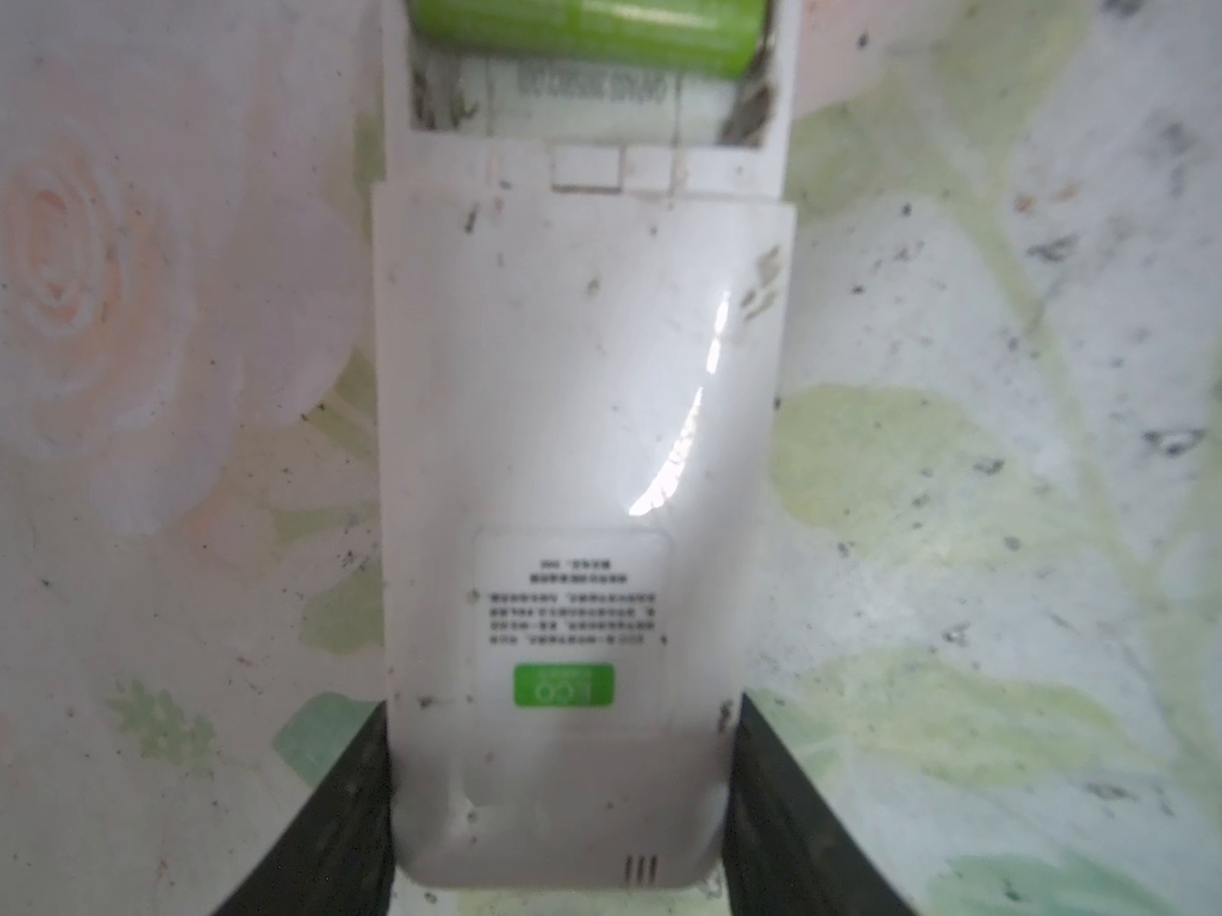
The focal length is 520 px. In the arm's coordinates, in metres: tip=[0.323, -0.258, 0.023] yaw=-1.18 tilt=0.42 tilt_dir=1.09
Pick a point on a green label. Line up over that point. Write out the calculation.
Green label: at (546, 684)
Where the gripper would land: (557, 734)
Gap right in the image ≈ 0.003 m
Gap up in the image ≈ 0.017 m
Image right, in the arm's axes = (cos(yaw), sin(yaw)) = (cos(-1.18), sin(-1.18)) = (0.381, -0.925)
Image up, in the arm's axes = (-sin(yaw), cos(yaw)) = (0.925, 0.381)
Move = gap right · image right + gap up · image up = 0.003 · (0.381, -0.925) + 0.017 · (0.925, 0.381) = (0.017, 0.004) m
New position = tip + move = (0.323, -0.258) + (0.017, 0.004) = (0.340, -0.254) m
Length of the move = √(0.017² + 0.004²) = 0.017 m
Lined up before the move (within 0.02 m)? 0.017 < 0.02, so yes
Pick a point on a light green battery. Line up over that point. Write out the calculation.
Light green battery: at (682, 26)
Where the gripper would land: (557, 734)
Gap right in the image ≈ 0.020 m
Gap up in the image ≈ 0.102 m
Image right, in the arm's axes = (cos(yaw), sin(yaw)) = (cos(-1.18), sin(-1.18)) = (0.381, -0.925)
Image up, in the arm's axes = (-sin(yaw), cos(yaw)) = (0.925, 0.381)
Move = gap right · image right + gap up · image up = 0.020 · (0.381, -0.925) + 0.102 · (0.925, 0.381) = (0.102, 0.020) m
New position = tip + move = (0.323, -0.258) + (0.102, 0.020) = (0.425, -0.238) m
Length of the move = √(0.102² + 0.020²) = 0.104 m
Lined up before the move (within 0.02 m)? 0.104 ≥ 0.02, so no
